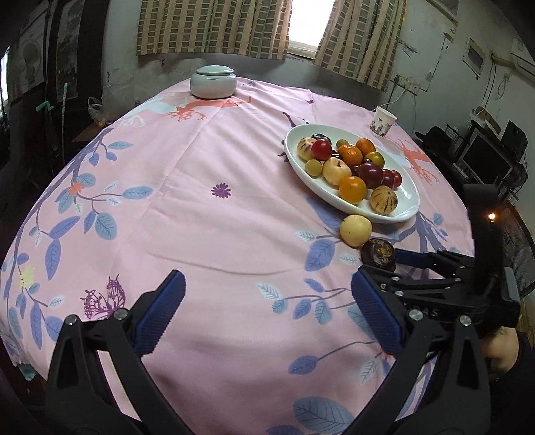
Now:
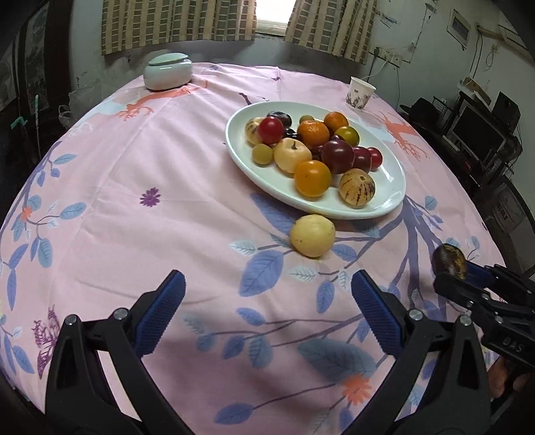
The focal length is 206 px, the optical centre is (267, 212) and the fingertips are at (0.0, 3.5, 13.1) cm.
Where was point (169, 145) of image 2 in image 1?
[230, 150]
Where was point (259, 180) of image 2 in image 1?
[316, 187]
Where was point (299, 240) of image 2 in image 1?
[348, 232]
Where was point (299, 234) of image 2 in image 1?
[348, 227]
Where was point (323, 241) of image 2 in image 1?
[364, 234]
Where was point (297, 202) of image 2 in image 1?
[345, 205]
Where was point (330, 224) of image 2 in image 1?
[369, 221]
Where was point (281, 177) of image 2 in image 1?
[328, 187]
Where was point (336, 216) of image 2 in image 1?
[371, 218]
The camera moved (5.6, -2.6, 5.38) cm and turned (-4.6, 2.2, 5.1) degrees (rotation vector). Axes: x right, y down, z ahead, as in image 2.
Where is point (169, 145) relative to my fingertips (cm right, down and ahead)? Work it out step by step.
In image 1: (230, 150)
Lens distortion: too large to triangulate
Estimated depth: about 25.4 cm
Right of the camera: about -13.7 cm
Down from the camera: about -9.4 cm
Offset = (right, down, depth) - fingertips = (-13.7, -9.4, 25.4) - (0.0, 3.5, 13.1) = (-13.7, -12.9, 12.3) cm
Is that point where the fingertips would close? no
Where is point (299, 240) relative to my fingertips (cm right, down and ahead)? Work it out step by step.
In image 1: (348, 232)
Lens distortion: too large to triangulate
Estimated depth: about 16.7 cm
Right of the camera = (x - centre x) * depth / focal length = (299 - 267) * 16.7 / 206 = 2.6 cm
Down from the camera = (y - centre y) * depth / focal length = (240 - 212) * 16.7 / 206 = 2.3 cm
Offset = (right, down, depth) - fingertips = (2.6, 2.3, 16.7) - (0.0, 3.5, 13.1) = (2.6, -1.2, 3.6) cm
Is that point where the fingertips would close? no
